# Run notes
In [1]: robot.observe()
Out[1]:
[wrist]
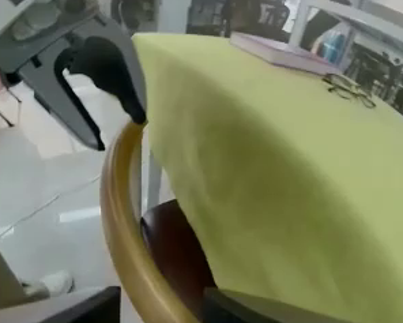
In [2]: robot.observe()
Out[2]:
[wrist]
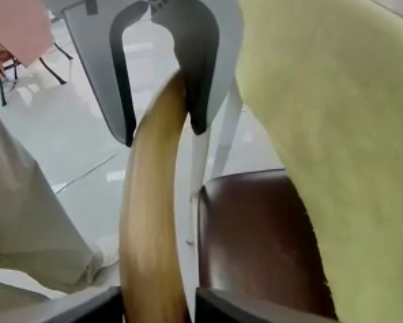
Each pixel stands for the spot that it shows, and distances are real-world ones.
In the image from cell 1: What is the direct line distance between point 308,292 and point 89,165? ~125.4 centimeters
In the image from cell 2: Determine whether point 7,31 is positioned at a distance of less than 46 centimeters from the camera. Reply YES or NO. NO
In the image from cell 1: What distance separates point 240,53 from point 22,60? ~37.4 centimeters
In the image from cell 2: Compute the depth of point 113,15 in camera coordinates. ~9.2 centimeters
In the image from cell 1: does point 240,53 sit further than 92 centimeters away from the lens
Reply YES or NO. NO
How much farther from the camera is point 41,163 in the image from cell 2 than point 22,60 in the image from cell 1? 80.2 centimeters
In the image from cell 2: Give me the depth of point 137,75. ~156.2 centimeters
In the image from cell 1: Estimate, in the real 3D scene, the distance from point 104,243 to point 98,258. ~7.6 centimeters
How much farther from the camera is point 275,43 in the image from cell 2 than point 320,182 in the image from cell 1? 9.9 centimeters
